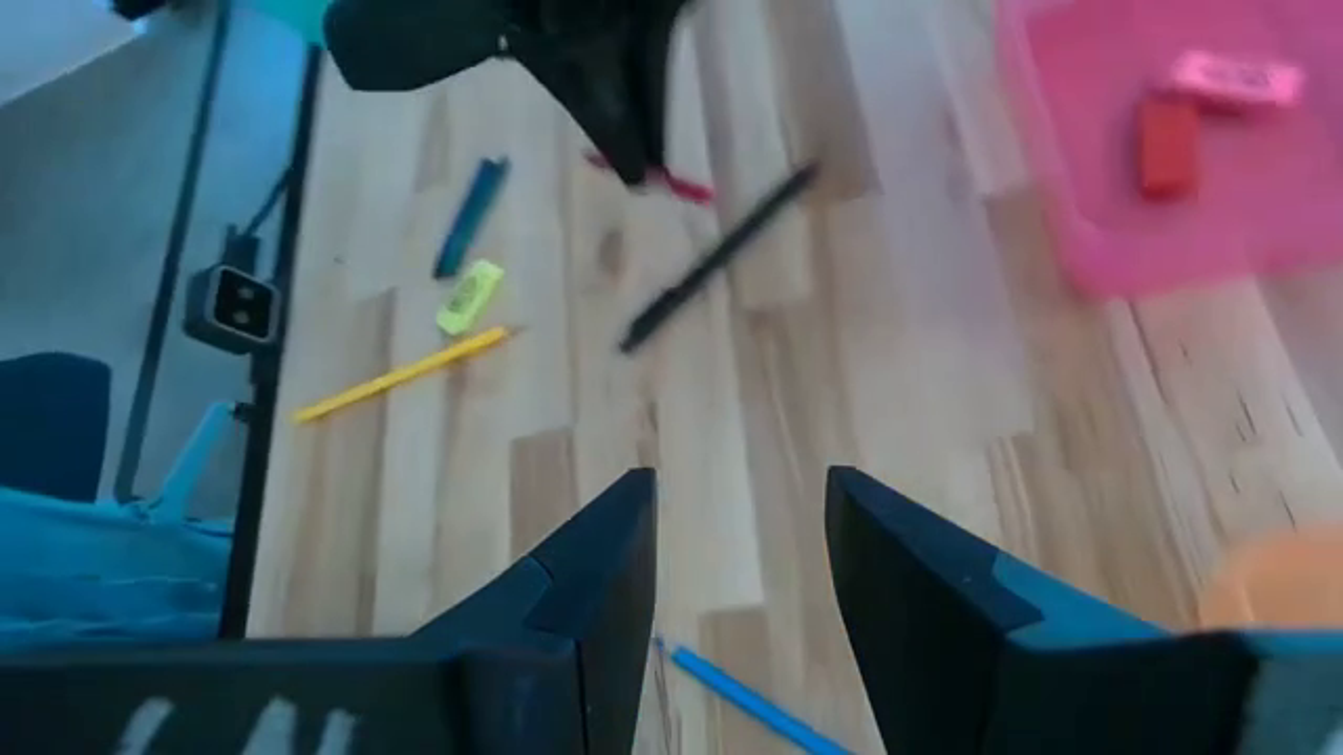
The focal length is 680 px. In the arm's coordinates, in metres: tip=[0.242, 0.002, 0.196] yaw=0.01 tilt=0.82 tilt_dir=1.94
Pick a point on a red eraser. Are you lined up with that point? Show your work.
Red eraser: at (1167, 116)
Going straight down, the gripper lands at: (881, 598)
Offset right in the picture ≈ 0.150 m
Offset up in the picture ≈ 0.203 m
Picture right, in the arm's axes = (cos(yaw), sin(yaw)) = (cos(0.01), sin(0.01)) = (1.000, 0.010)
Picture up, in the arm's axes = (-sin(yaw), cos(yaw)) = (-0.010, 1.000)
Move = offset right × picture right + offset up × picture up = 0.150 × (1.000, 0.010) + 0.203 × (-0.010, 1.000) = (0.148, 0.205) m
Target = tip + move = (0.242, 0.002) + (0.148, 0.205) = (0.390, 0.207) m
Length of the move = √(0.148² + 0.205²) = 0.253 m
Lined up (within 0.02 m)? 0.253 ≥ 0.02, so no
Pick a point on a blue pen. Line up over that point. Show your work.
Blue pen: at (492, 170)
Going straight down, the gripper lands at: (881, 598)
Offset right in the picture ≈ -0.218 m
Offset up in the picture ≈ 0.275 m
Picture right, in the arm's axes = (cos(yaw), sin(yaw)) = (cos(0.01), sin(0.01)) = (1.000, 0.010)
Picture up, in the arm's axes = (-sin(yaw), cos(yaw)) = (-0.010, 1.000)
Move = offset right × picture right + offset up × picture up = -0.218 × (1.000, 0.010) + 0.275 × (-0.010, 1.000) = (-0.221, 0.273) m
Target = tip + move = (0.242, 0.002) + (-0.221, 0.273) = (0.021, 0.275) m
Length of the move = √((-0.221)² + 0.273²) = 0.351 m
Already lined up (within 0.02 m)? 0.351 ≥ 0.02, so no
